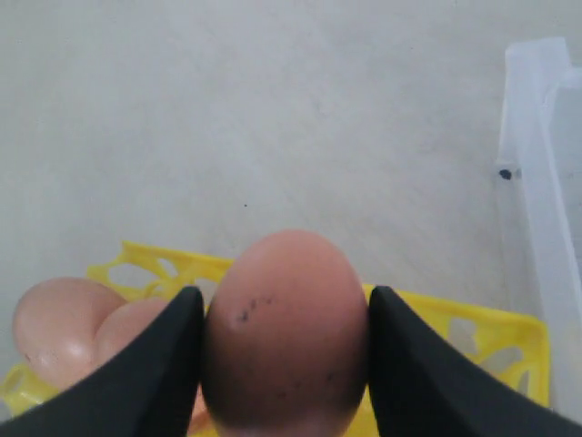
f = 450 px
Is the surface at x=400, y=272 or is the tray at x=509, y=337 the farther one from the camera?
The surface at x=400, y=272 is farther.
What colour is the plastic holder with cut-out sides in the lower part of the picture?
Bright yellow
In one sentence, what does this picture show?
Two dark gripper fingers hold a brown egg-shaped object above a yellow plastic basket with more like it, on a pale surface with a whitish plastic container at the right.
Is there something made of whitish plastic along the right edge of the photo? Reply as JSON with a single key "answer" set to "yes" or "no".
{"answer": "yes"}
